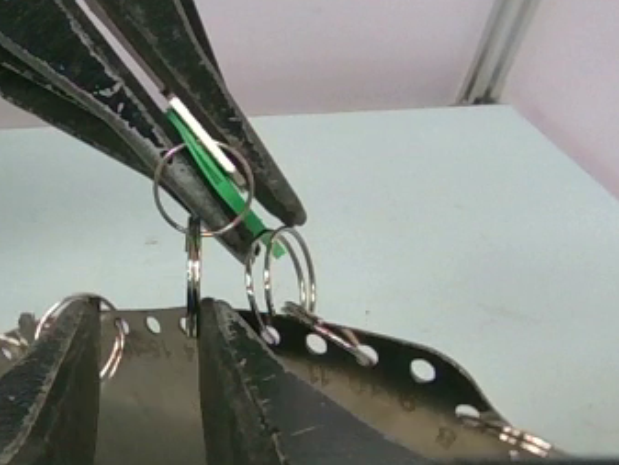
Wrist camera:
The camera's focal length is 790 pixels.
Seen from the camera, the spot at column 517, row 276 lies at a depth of 68.2 cm.
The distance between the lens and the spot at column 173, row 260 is 59.6 cm.
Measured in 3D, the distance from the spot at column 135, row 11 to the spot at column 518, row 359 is 52.3 cm.
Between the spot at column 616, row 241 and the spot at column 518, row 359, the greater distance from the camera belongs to the spot at column 616, row 241.
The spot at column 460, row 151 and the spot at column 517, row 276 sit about 18.4 cm from each other.
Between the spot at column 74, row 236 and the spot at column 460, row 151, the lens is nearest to the spot at column 74, row 236.
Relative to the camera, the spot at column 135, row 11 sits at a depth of 13.0 cm.
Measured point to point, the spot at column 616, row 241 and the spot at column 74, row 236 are 47.4 cm apart.
